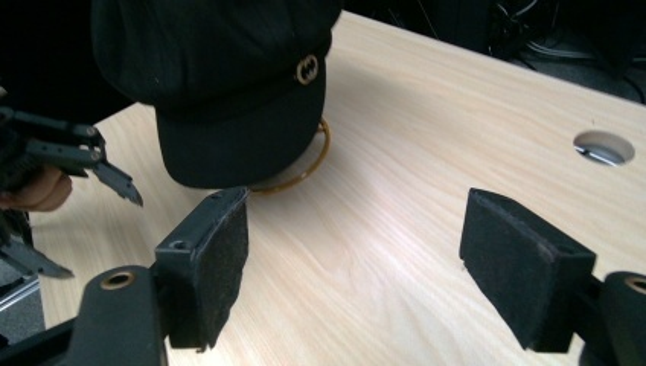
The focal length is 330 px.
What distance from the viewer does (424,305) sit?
0.860ft

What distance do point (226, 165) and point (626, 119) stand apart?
16.20 inches

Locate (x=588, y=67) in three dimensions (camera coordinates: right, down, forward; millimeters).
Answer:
(1177, -507, 1451)

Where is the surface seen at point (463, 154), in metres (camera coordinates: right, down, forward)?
(0.153, -0.030, 0.357)

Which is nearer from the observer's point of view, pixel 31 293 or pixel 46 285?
pixel 46 285

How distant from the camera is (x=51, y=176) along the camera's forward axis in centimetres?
27.9

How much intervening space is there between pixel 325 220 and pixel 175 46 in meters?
0.199

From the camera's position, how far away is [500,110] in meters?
0.390

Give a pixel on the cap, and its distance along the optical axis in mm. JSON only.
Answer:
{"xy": [221, 84], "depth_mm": 232}

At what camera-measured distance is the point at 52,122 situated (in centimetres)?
25.7

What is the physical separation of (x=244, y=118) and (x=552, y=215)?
0.915 ft

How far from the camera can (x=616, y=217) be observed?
11.04 inches

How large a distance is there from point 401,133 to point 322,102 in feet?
0.480

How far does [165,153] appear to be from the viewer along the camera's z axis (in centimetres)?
28.9

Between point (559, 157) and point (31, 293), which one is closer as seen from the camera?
point (559, 157)

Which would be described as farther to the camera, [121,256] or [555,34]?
[555,34]

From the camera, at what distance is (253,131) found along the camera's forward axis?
26.2cm

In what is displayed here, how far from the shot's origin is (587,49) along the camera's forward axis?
1.495 metres
